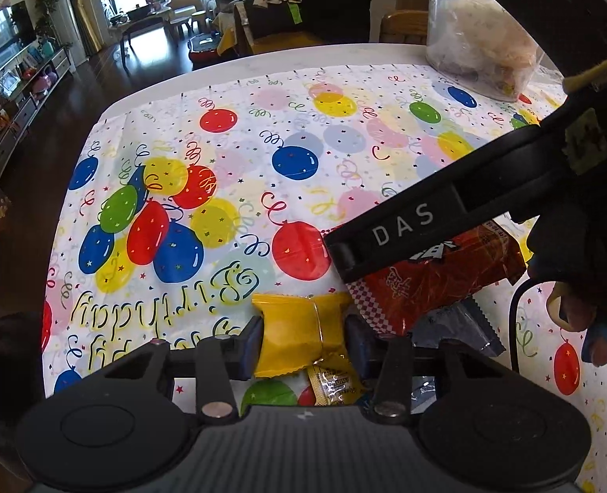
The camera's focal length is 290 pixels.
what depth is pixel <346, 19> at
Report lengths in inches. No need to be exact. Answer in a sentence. In camera coordinates, pixel <346, 19> has a depth of 56 in.
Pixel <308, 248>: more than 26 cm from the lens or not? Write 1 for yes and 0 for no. 0
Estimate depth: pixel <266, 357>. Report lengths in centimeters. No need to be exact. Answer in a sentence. The distance from the camera to pixel <266, 357> is 14 cm.
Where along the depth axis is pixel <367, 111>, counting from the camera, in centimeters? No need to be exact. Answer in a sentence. From the viewpoint of this photo, pixel <367, 111> is 30 cm away.
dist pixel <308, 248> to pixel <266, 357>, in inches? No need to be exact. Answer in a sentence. Between pixel <308, 248> and pixel <266, 357>, the distance is 3 in.
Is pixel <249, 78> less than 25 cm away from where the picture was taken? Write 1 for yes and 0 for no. 0
